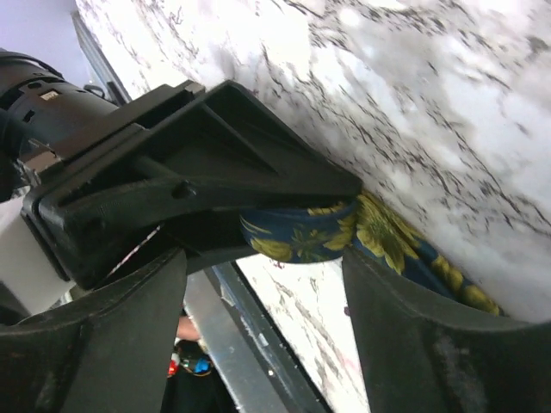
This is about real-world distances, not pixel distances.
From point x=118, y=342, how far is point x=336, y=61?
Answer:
0.131 meters
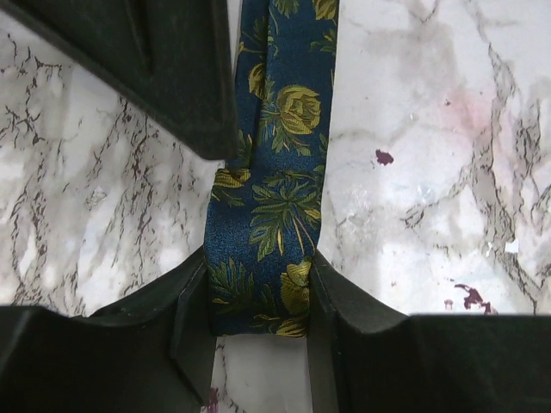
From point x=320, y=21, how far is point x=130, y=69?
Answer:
0.111 meters
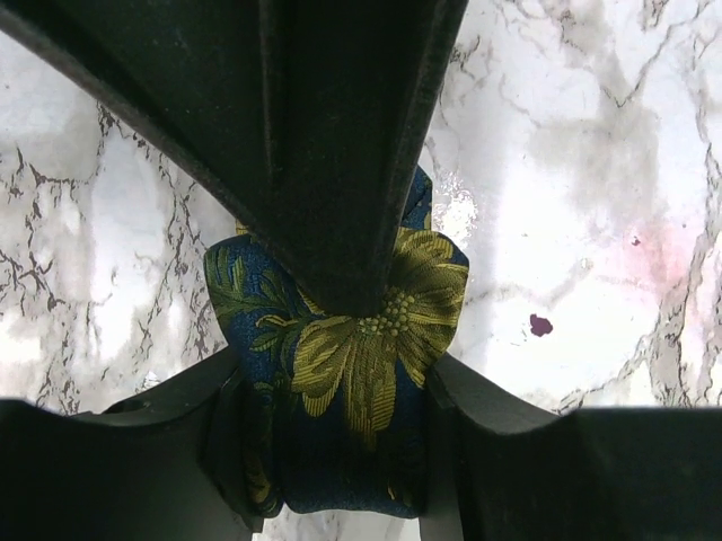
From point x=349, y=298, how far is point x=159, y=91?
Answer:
0.053 meters
